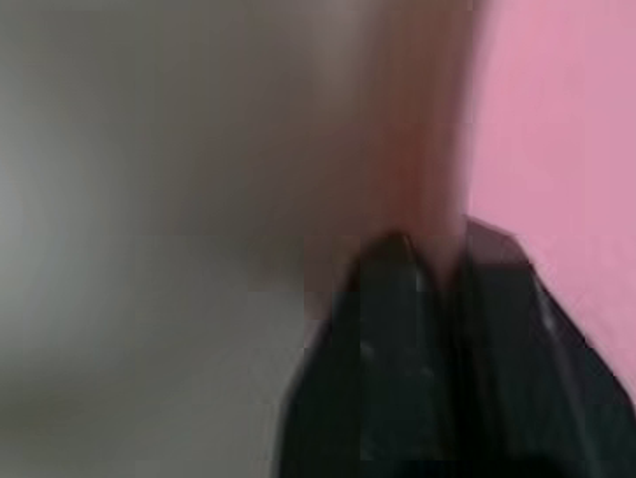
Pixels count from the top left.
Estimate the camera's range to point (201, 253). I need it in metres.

The camera is 0.104 m from point (201, 253).

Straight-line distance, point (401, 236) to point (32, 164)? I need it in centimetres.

Roughly 5.1 cm in a straight line.

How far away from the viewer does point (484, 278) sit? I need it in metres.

0.074 m, roughly.

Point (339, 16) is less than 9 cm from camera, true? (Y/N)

N.

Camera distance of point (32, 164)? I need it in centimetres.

9.5 cm or so.

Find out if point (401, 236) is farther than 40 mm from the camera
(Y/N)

Y.

